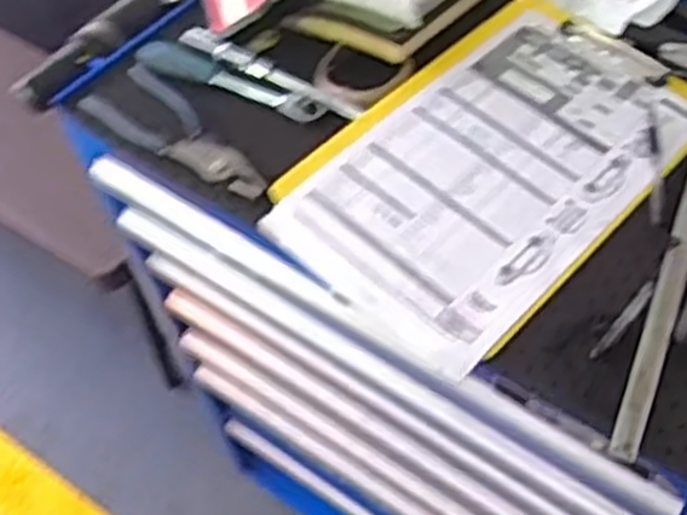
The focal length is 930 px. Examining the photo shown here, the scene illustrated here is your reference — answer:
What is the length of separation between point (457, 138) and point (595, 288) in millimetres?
180

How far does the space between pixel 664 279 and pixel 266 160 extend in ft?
1.13

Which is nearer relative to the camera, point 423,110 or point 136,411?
point 423,110

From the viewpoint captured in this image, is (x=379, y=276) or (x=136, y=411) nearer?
(x=379, y=276)

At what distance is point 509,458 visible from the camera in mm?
813

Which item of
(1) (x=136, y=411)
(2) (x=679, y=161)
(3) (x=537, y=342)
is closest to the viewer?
(3) (x=537, y=342)

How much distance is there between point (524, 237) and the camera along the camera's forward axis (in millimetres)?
725

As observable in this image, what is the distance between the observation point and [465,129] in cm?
78.8

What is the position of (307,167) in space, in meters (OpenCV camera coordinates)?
(-0.027, -0.075, 0.772)

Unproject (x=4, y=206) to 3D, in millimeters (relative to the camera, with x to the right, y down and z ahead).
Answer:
(-537, -89, 1606)

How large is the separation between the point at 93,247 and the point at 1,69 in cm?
55.7

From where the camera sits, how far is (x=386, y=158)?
776 mm

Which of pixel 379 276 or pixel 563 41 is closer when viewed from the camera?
pixel 379 276

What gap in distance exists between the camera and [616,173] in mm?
751

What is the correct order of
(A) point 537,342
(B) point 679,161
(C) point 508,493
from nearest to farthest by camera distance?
(A) point 537,342, (B) point 679,161, (C) point 508,493

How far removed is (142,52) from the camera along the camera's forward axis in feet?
2.91

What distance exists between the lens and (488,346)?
0.68 meters

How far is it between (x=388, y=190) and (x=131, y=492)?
1.08m

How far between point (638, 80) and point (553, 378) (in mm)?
309

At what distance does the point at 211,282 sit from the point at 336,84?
25.2cm

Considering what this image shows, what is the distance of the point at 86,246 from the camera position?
145.2 cm

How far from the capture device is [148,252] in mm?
1011

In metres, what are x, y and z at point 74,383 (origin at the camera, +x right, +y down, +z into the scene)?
(-0.491, 0.230, 1.873)
